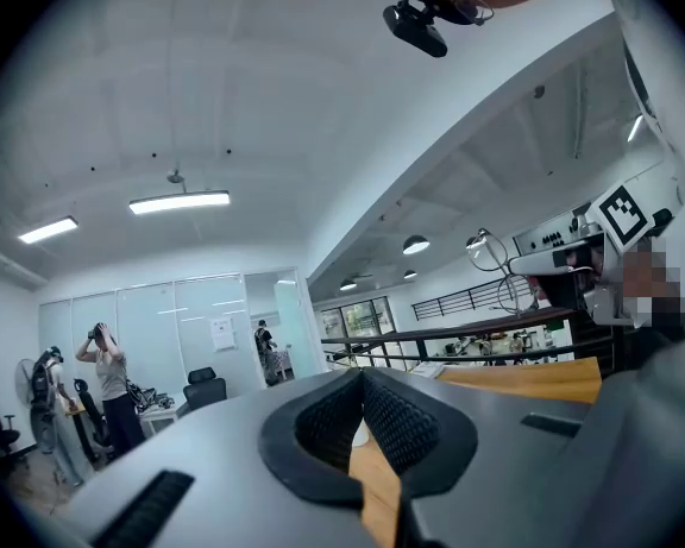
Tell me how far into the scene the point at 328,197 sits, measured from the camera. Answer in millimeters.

2340 millimeters

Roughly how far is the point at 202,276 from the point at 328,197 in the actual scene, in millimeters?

2297 millimeters

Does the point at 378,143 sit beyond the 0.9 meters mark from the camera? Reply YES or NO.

YES

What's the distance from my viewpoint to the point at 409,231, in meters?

5.751 meters

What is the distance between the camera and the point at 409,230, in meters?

5.670 meters

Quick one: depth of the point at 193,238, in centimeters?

257.8 centimeters

